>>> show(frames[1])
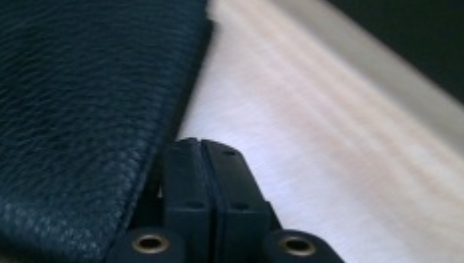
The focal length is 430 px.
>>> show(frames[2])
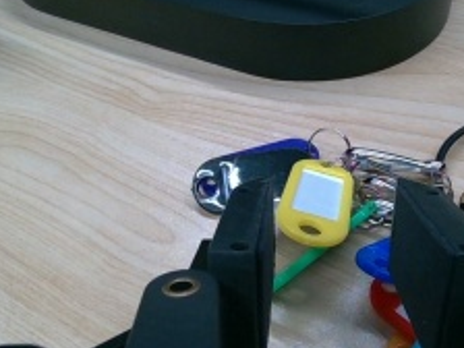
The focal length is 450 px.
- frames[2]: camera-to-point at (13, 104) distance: 23.6cm
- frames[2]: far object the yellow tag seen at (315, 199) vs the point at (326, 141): the point at (326, 141)
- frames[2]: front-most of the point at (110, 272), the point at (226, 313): the point at (226, 313)
